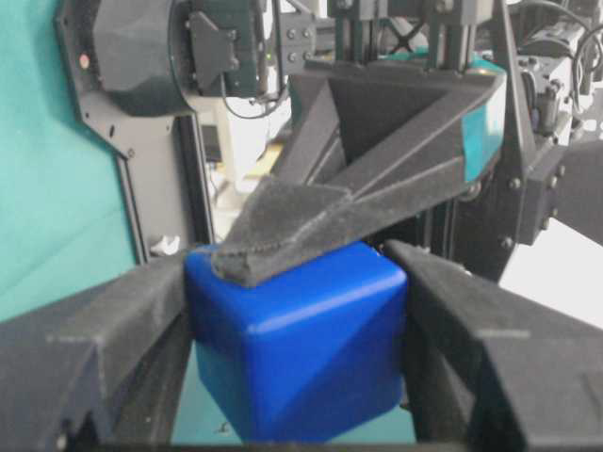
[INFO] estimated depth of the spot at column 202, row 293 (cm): 13.1
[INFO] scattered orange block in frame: NO.
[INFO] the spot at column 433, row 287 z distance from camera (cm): 11.8
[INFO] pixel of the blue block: column 301, row 348
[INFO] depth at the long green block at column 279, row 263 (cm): Can't see any long green block.
